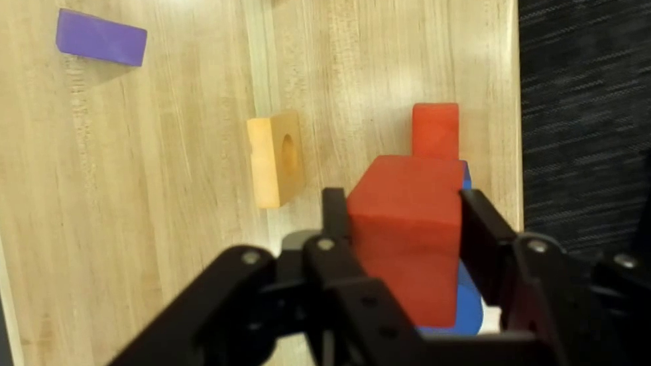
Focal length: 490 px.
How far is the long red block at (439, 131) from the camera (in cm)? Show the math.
Real span ≈ 3.7 cm
Edges: (412, 131), (459, 131)
Apparent span = 459 - 412 = 47 px
Distance = focal length · real span / apparent span = 490 · 3.7 / 47 = 38.6 cm
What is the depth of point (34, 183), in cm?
55.6
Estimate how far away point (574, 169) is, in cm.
132.7
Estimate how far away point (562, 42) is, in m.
1.277
